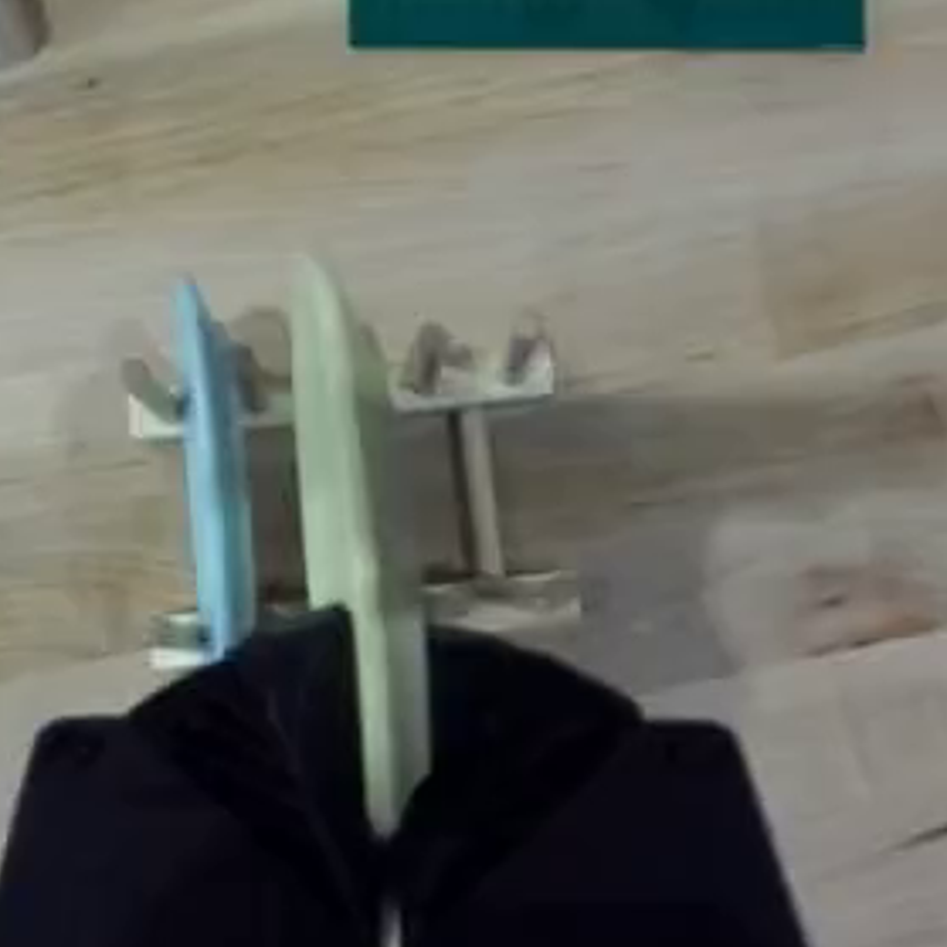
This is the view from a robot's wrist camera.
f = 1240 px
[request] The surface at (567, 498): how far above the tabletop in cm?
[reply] approximately 0.0 centimeters
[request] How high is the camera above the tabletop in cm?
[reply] approximately 37.7 centimeters
